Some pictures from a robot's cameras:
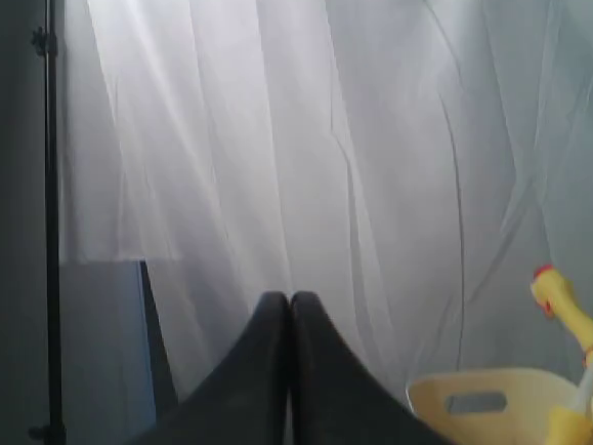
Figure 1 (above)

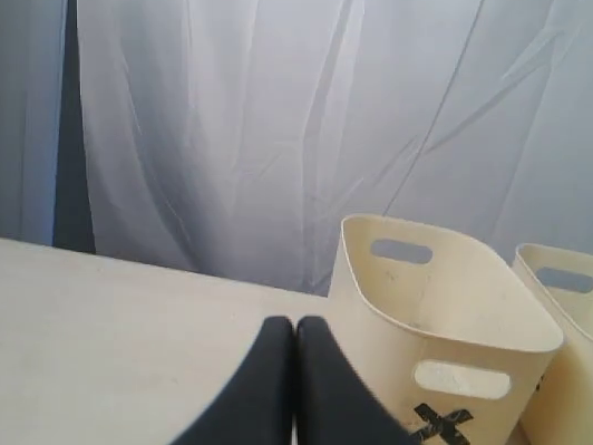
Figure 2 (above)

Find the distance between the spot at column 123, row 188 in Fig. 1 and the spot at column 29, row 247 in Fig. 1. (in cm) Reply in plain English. The segment joining the spot at column 123, row 188 in Fig. 1 and the spot at column 29, row 247 in Fig. 1 has a length of 20.0 cm.
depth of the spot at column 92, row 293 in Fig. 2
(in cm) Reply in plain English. The camera sees the spot at column 92, row 293 in Fig. 2 at a depth of 64.2 cm.
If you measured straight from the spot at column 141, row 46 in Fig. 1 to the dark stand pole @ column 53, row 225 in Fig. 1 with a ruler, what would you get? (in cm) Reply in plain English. From the spot at column 141, row 46 in Fig. 1 to the dark stand pole @ column 53, row 225 in Fig. 1 it is 35.9 cm.
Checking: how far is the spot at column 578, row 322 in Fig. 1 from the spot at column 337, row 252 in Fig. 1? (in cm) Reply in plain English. From the spot at column 578, row 322 in Fig. 1 to the spot at column 337, row 252 in Fig. 1 it is 36.6 cm.
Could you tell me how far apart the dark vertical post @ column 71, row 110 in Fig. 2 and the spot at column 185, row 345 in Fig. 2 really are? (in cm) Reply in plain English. The segment joining the dark vertical post @ column 71, row 110 in Fig. 2 and the spot at column 185, row 345 in Fig. 2 has a length of 54.5 cm.
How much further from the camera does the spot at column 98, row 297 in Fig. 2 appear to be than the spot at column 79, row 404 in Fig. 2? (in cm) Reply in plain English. Relative to the spot at column 79, row 404 in Fig. 2, the spot at column 98, row 297 in Fig. 2 is further back by 15.7 cm.
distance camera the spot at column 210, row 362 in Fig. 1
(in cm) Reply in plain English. The z-distance from the camera to the spot at column 210, row 362 in Fig. 1 is 97.4 cm.
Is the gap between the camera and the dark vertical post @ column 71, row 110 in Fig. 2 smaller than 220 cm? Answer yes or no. yes
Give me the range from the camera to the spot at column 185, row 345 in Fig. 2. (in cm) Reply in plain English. The camera is separated from the spot at column 185, row 345 in Fig. 2 by 58.8 cm.
